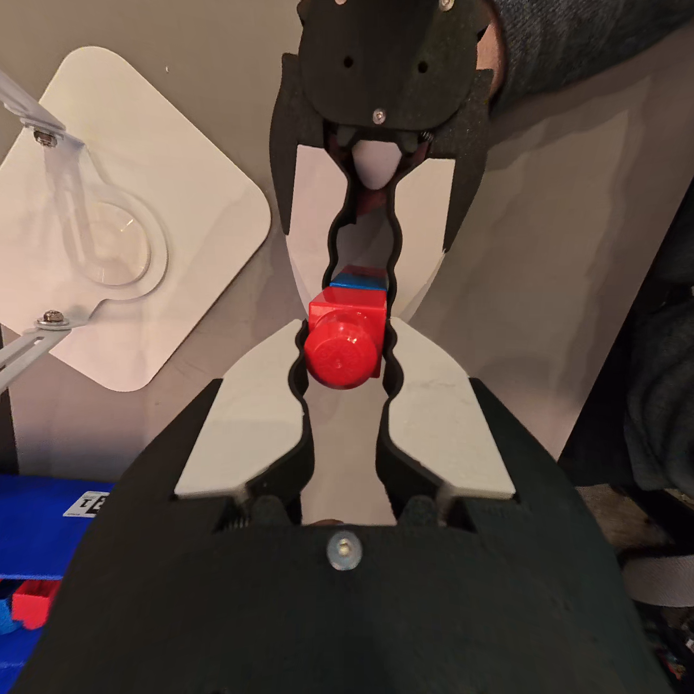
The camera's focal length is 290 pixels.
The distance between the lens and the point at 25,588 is 297 mm.
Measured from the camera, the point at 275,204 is 241 mm away.
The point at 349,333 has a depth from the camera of 100 mm.
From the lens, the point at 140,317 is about 253 mm away.
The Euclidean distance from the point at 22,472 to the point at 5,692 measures 205 mm.
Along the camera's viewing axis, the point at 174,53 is 206 mm out.
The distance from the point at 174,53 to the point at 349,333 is 260 mm.
